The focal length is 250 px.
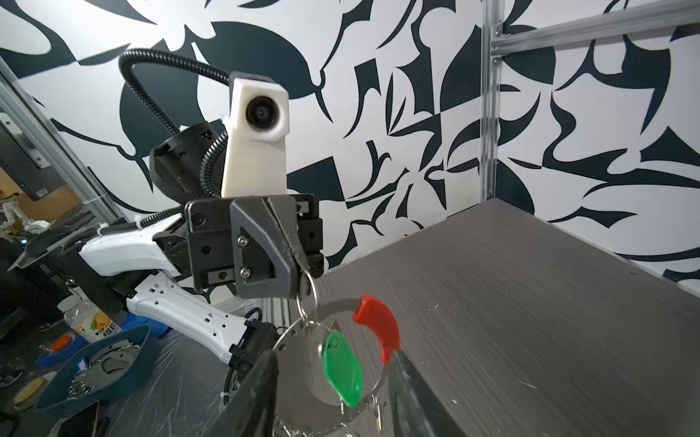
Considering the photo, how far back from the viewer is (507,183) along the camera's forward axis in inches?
29.96

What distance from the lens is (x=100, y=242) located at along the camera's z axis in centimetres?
37.2

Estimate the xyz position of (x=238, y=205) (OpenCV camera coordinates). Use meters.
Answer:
(-0.062, -0.009, 0.159)

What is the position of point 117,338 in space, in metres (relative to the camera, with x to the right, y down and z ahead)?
(-0.608, 0.311, 0.689)

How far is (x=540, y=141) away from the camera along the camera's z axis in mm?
619

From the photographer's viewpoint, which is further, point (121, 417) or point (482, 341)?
point (121, 417)

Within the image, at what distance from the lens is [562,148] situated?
0.573 metres

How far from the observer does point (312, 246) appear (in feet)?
0.686

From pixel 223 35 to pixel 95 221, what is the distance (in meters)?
0.540

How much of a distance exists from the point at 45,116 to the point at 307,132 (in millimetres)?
530

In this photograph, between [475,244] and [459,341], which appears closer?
[459,341]

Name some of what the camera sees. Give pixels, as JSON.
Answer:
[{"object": "keyring", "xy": [336, 305]}, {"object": "small ring", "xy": [314, 293]}]

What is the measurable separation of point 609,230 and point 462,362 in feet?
1.458

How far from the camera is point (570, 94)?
52.3 centimetres

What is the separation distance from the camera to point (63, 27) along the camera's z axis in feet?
1.470

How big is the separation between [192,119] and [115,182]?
9.04 inches

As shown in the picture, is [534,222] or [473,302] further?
[534,222]

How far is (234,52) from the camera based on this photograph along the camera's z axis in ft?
1.714
